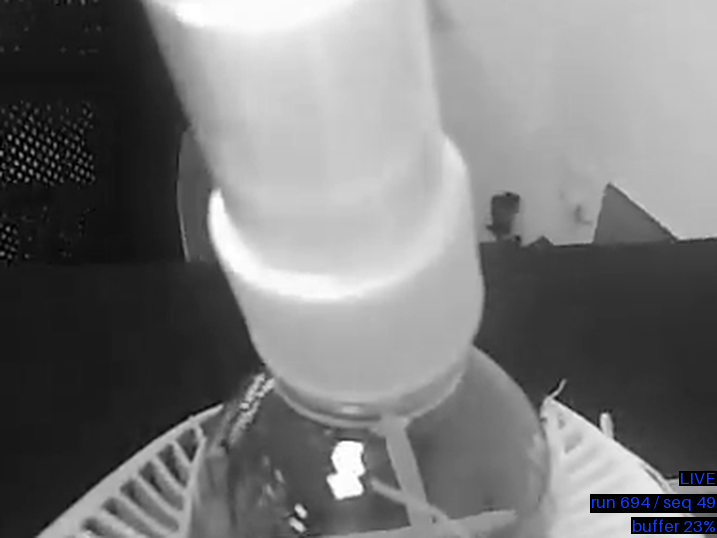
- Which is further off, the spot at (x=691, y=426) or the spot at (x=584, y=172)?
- The spot at (x=584, y=172).
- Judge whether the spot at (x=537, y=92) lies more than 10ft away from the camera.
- No.
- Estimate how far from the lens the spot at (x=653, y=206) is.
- 4.1ft.
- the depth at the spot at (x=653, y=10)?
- 3.9ft.
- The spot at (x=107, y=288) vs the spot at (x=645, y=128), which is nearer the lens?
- The spot at (x=107, y=288).
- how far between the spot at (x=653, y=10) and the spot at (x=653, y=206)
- 0.9ft.
